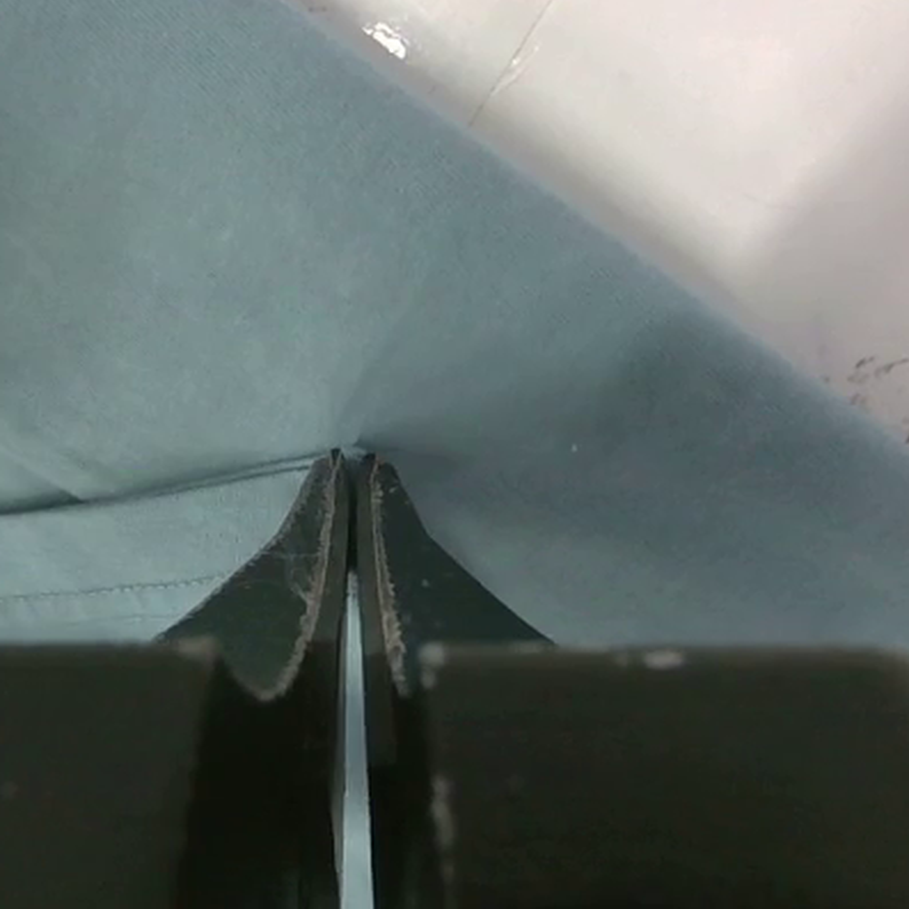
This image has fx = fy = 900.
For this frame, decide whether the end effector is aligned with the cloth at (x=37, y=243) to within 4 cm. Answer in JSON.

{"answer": false}

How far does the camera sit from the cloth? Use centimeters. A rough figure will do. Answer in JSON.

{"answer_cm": 16}

